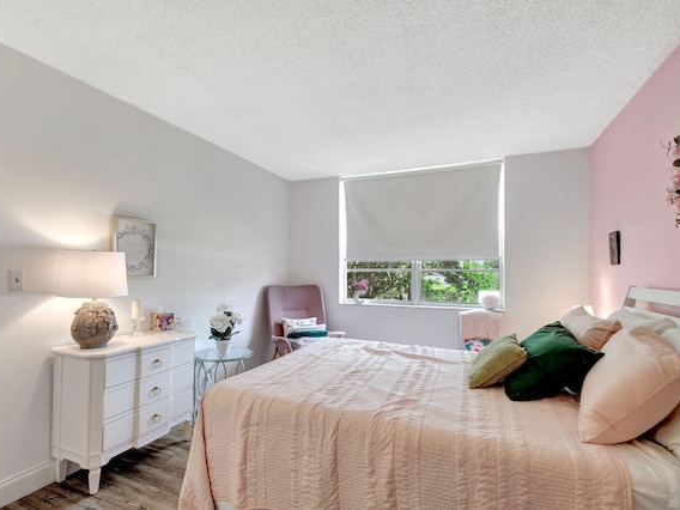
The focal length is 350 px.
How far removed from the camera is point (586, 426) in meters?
1.35

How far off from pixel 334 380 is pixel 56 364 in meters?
1.74

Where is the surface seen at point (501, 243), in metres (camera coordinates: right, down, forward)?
(1.84, -0.13, 4.08)

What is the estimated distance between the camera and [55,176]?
223 cm

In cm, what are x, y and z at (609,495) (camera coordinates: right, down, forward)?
(86, 77, 115)

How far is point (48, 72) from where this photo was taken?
7.19ft

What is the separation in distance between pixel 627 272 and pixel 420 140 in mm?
2013

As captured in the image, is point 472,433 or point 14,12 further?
point 14,12

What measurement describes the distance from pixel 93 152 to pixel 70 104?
1.06 feet

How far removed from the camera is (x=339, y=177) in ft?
15.6

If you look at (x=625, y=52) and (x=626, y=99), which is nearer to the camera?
(x=625, y=52)

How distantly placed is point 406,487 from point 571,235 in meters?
3.40

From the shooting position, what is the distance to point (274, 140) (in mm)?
3471

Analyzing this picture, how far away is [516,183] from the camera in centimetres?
394

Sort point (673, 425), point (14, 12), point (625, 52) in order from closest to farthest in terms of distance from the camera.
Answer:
point (673, 425)
point (14, 12)
point (625, 52)

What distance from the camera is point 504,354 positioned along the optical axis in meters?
1.88

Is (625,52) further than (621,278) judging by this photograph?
No

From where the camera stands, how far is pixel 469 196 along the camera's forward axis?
164 inches

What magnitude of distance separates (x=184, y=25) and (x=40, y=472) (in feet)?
9.01

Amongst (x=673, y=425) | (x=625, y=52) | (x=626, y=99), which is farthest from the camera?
(x=626, y=99)

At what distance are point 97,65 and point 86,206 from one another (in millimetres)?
924

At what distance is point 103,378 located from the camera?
2.06 meters

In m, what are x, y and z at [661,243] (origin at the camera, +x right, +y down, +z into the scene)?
(1.99, -0.07, 2.24)
